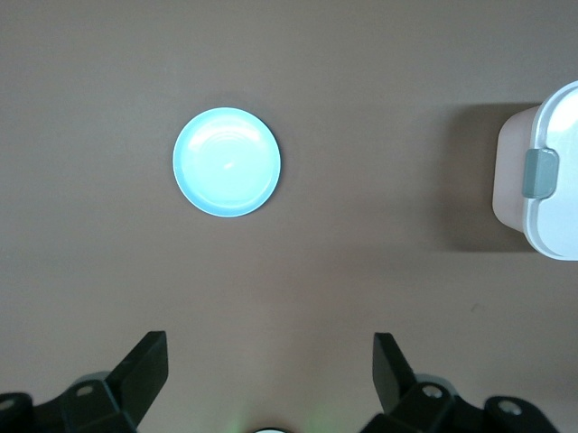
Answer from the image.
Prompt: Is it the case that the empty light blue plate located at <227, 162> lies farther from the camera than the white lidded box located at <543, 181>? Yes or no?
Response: Yes

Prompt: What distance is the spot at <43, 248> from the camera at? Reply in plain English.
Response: From the viewpoint of this photo, the spot at <43, 248> is 0.650 m away.

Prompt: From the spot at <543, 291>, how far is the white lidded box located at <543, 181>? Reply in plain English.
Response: Measured point to point, the spot at <543, 291> and the white lidded box located at <543, 181> are 0.294 m apart.

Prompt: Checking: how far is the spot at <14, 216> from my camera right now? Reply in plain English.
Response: The spot at <14, 216> is at a depth of 0.641 m.

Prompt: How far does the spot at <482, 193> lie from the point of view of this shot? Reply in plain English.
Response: The range from the camera to the spot at <482, 193> is 0.613 m.

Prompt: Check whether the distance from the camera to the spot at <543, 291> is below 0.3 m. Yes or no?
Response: No

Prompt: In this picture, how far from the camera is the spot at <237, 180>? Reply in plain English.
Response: In camera coordinates, the spot at <237, 180> has a depth of 0.616 m.

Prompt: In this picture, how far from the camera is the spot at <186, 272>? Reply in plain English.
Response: The camera is separated from the spot at <186, 272> by 0.651 m.

